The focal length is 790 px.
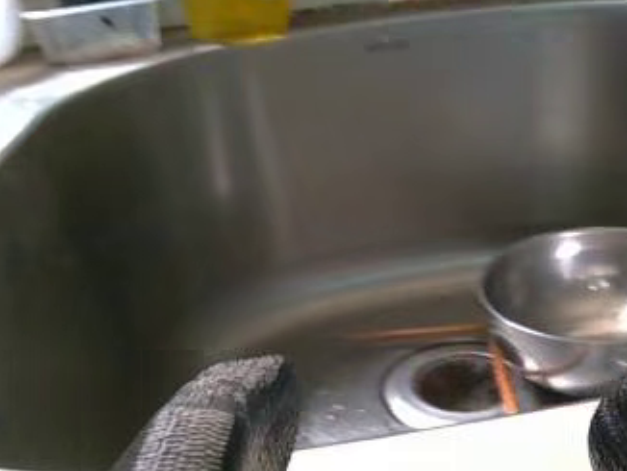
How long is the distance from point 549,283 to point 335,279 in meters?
0.166

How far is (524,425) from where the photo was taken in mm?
134

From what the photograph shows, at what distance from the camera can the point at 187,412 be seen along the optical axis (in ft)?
0.264

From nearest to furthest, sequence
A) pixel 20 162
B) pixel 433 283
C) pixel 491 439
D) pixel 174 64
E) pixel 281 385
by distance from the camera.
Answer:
pixel 281 385
pixel 491 439
pixel 20 162
pixel 174 64
pixel 433 283

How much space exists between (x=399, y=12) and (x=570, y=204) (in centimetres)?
19.2

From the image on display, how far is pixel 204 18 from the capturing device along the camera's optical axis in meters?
0.553

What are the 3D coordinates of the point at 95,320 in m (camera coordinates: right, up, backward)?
(-0.116, -0.046, -0.433)

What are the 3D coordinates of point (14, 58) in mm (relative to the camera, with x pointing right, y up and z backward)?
(-195, 115, -553)

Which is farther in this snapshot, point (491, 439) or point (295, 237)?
point (295, 237)

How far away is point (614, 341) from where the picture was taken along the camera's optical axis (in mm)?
423

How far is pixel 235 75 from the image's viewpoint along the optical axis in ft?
1.811

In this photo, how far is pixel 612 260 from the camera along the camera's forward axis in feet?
1.689

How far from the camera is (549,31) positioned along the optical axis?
0.557 meters

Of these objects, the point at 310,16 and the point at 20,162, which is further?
the point at 310,16

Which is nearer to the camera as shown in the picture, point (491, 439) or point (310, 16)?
point (491, 439)

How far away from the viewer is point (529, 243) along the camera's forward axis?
0.526m

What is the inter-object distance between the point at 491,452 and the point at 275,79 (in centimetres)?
45.9

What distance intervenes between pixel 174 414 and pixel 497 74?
0.531 metres

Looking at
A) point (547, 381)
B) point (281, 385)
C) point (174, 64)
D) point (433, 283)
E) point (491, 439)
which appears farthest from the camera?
point (433, 283)

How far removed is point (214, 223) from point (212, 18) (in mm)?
137

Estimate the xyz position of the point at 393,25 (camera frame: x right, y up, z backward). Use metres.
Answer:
(0.058, 0.147, -0.566)

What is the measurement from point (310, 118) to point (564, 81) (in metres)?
0.184

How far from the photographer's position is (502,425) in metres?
0.135
